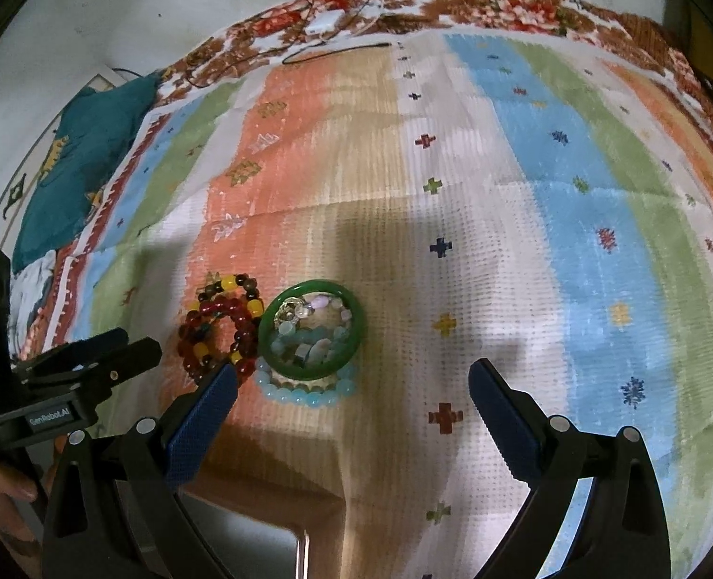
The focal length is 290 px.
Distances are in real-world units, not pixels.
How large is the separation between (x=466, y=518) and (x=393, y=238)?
0.642ft

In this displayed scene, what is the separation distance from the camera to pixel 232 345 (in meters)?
0.203

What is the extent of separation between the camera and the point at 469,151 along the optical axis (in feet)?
0.738

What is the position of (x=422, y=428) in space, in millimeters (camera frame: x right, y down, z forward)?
(38, 80, 152)

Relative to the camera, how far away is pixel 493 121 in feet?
0.765

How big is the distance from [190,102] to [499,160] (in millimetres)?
645

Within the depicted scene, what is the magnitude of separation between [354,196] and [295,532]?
235mm

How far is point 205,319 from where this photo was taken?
0.713ft

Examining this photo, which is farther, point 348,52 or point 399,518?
point 348,52

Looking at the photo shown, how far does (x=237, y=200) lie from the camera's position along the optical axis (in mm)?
271

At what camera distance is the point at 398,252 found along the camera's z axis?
0.677 feet

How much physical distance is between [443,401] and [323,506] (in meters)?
0.096

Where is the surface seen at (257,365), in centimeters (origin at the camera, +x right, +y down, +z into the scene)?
(-7.1, 5.4, 19.4)

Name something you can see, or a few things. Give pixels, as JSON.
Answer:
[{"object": "green bangle", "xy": [312, 331]}, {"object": "pale blue beaded bracelet", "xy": [307, 395]}]

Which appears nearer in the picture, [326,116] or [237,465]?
[237,465]

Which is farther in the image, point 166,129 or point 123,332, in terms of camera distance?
point 166,129

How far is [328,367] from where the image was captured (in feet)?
0.571

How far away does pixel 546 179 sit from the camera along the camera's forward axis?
0.194m
